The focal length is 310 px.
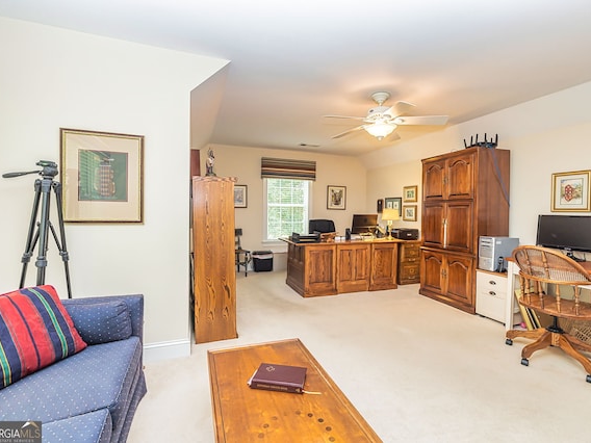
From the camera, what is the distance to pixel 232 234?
2.90m

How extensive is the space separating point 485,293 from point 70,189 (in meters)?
4.14

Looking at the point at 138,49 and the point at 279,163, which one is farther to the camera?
the point at 279,163

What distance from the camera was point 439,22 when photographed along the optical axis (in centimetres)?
200

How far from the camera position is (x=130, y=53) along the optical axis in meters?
2.44

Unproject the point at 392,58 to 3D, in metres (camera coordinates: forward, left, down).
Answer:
(2.51, -0.81, -1.34)

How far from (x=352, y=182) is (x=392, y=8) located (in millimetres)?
5166

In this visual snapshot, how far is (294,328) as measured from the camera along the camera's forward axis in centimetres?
320

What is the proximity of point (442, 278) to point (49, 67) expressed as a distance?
4.55m

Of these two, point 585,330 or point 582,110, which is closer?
point 585,330

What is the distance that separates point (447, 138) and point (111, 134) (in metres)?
4.35

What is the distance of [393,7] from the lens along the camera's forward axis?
1.87m

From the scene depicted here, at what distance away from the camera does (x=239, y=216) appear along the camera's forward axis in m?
6.21

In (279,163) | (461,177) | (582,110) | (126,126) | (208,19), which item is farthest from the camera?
(279,163)

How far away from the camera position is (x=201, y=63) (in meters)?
2.62

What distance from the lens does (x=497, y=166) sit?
12.0 feet

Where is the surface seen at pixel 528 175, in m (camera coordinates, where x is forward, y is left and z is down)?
(3.56, -2.78, -0.55)

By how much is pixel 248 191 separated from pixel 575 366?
209 inches

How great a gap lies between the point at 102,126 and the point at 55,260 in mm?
1051

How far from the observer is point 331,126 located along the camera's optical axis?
458 cm

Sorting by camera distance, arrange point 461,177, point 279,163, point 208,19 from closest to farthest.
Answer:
point 208,19, point 461,177, point 279,163

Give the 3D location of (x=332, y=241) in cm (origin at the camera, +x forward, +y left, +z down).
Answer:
(455, -56, 30)

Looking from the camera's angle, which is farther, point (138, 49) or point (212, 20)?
point (138, 49)
